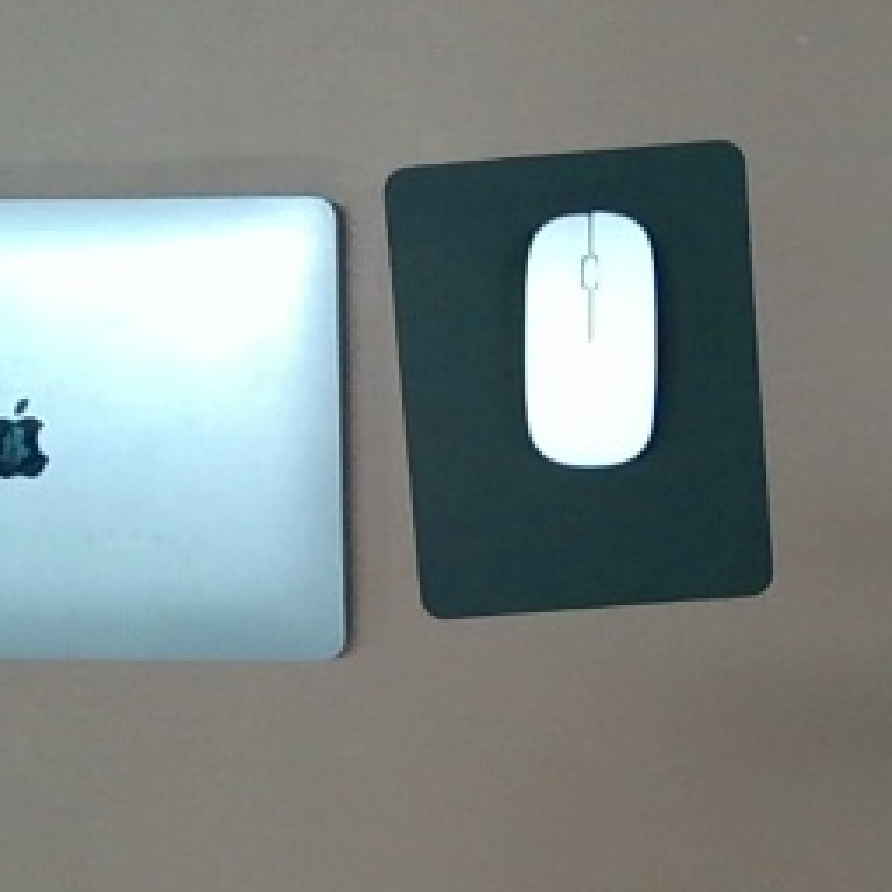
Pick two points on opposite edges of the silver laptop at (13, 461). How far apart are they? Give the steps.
Physical span ≈ 21.1 cm
Endpoints: (11, 200), (16, 655)
Apparent span = √((16 - 11)² + (655 - 200)²) = 455 px
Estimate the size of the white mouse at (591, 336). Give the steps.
Physical span ≈ 11.3 cm
Endpoints: (591, 215), (591, 466)
Apparent span = 466 - 215 = 251 px
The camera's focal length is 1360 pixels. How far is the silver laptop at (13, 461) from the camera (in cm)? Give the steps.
Depth = focal length · physical span / apparent span = 1360 · 21.1 / 455 = 63.1 cm
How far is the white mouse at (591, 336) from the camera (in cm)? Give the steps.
Depth = focal length · physical span / apparent span = 1360 · 11.3 / 251 = 61.2 cm
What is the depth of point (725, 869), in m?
0.65
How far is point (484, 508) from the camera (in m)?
0.63
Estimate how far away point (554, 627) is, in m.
0.64
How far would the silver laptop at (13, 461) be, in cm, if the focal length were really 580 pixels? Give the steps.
Depth = focal length · physical span / apparent span = 580 · 21.1 / 455 = 26.9 cm
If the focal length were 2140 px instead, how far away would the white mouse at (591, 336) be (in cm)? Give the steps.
Depth = focal length · physical span / apparent span = 2140 · 11.3 / 251 = 96.3 cm
